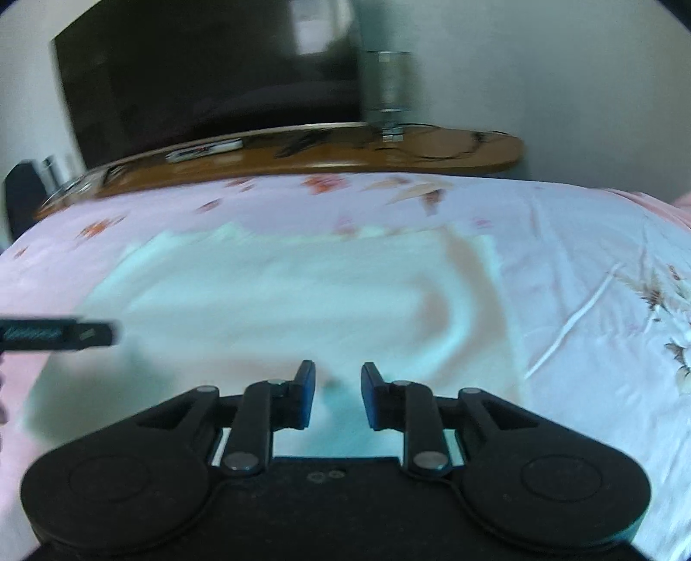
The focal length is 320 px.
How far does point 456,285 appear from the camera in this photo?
24.5cm

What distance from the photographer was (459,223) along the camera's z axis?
333 mm

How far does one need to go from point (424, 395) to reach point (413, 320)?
138 millimetres

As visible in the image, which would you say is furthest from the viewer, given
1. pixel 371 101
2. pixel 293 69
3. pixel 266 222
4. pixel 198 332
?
pixel 371 101

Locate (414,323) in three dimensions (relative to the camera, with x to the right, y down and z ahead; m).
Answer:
(0.054, 0.021, 0.221)

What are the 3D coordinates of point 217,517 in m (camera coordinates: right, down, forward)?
(-0.020, 0.037, 0.041)

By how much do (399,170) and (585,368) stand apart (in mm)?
623

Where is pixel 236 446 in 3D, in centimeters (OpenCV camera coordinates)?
(-2.2, 3.3, 6.1)

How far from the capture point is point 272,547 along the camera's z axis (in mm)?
36

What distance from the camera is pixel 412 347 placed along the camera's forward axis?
205mm

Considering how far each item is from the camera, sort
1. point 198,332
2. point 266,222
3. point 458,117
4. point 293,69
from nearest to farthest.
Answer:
1. point 198,332
2. point 266,222
3. point 293,69
4. point 458,117

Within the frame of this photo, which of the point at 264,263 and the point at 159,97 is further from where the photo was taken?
the point at 159,97

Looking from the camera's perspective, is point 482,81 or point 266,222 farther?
point 482,81

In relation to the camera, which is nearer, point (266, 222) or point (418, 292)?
point (418, 292)

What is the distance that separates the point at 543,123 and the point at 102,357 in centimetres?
130.4

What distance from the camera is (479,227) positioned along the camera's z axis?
1.064 ft

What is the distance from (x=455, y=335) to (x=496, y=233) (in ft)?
0.546

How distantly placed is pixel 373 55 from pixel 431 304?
879 mm

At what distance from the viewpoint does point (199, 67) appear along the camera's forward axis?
2.369 ft

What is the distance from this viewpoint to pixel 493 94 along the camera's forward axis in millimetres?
839

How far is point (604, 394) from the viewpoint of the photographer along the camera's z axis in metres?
0.159

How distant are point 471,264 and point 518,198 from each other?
0.196 metres

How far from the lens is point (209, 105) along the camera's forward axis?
81.1 centimetres
